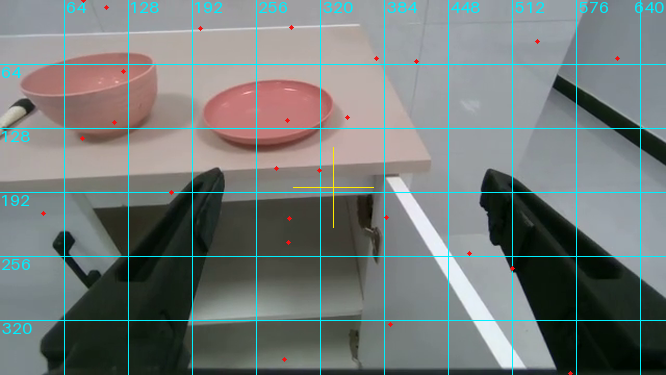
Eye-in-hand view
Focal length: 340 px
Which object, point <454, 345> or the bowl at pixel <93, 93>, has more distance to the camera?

Of point <454, 345> and the bowl at pixel <93, 93>, the camera is farther from the bowl at pixel <93, 93>.

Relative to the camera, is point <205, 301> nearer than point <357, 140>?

No

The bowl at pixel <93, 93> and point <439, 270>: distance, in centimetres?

Going straight from the bowl at pixel <93, 93> to point <439, 270> covers 39.2 cm.

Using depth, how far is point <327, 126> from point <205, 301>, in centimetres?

A straight line from point <327, 126> to point <205, 301> would be 42.7 cm long.

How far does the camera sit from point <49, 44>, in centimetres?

As far as I can tell, point <49, 44> is 75.6 cm from the camera.

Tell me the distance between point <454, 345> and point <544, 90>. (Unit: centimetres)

distance from point <454, 345> to point <544, 90> is roughly 97.3 cm

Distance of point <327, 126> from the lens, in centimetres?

Point <327, 126> has a depth from the camera of 43.0 cm.

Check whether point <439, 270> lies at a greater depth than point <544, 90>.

No

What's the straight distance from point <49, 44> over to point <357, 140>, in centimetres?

The straight-line distance between point <49, 44> and point <357, 140> is 79.4 cm.

